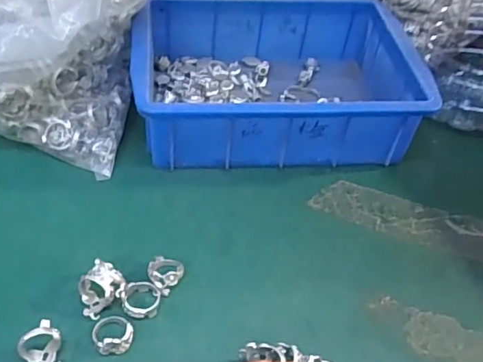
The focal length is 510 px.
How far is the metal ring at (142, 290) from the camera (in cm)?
34.3
